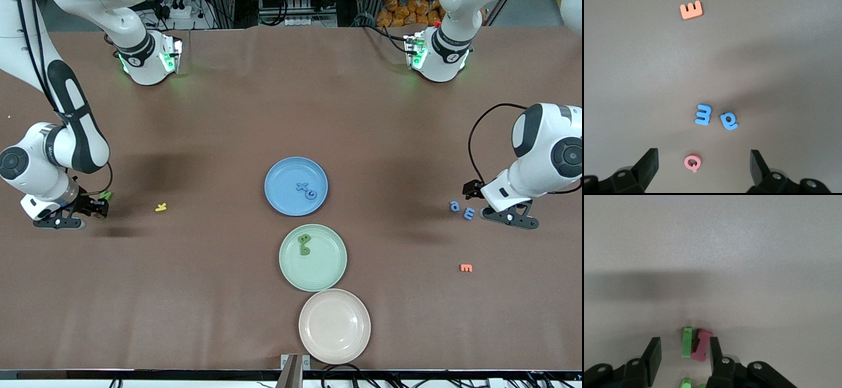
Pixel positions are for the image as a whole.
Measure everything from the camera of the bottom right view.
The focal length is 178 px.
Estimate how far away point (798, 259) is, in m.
0.182
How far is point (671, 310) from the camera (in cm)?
18.3
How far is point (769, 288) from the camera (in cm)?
18.5
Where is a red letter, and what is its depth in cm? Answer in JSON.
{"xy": [701, 345], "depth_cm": 18.0}
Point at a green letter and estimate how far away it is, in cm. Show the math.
Position in the image: (687, 342)
Edges: (686, 357), (688, 327)
Span in the image = sqrt((688 - 686)**2 + (357 - 327)**2) = 30 px
True span ~ 2.8 cm
Distance = focal length * true span / span in the image = 178 * 2.8 / 30 = 16.6 cm
